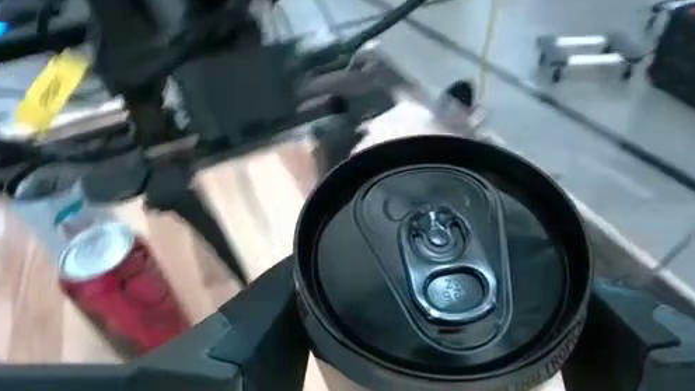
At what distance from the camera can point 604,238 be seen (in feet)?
1.410

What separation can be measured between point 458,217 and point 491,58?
283.5 cm

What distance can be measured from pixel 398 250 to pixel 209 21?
206 millimetres

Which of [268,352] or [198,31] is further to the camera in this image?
[198,31]

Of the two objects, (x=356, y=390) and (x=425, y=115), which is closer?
(x=356, y=390)

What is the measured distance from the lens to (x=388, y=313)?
3.15 inches

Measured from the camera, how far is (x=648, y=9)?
2.973m

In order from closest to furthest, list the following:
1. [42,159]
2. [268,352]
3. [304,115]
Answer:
1. [268,352]
2. [304,115]
3. [42,159]

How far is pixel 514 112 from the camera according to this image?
2.207 metres

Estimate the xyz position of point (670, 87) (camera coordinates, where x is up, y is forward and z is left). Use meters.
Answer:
(0.534, 2.159, -1.598)

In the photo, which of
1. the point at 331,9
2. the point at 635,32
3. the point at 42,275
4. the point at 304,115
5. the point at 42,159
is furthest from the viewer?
the point at 331,9

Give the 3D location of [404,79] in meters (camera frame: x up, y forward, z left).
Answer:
(0.183, 0.716, -0.090)

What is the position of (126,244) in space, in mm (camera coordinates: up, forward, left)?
(-36, 343, 162)

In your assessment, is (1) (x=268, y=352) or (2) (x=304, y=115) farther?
(2) (x=304, y=115)

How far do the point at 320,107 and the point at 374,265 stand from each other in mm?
202

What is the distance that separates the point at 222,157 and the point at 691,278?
64.89 inches

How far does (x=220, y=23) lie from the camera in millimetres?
247

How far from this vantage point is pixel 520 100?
2.293 metres

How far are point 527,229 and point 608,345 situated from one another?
0.026 metres

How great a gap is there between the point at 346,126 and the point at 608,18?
3.360m

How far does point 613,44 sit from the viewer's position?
8.045 ft

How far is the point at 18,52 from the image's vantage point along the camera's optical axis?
899mm

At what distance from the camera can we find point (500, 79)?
2.473 m
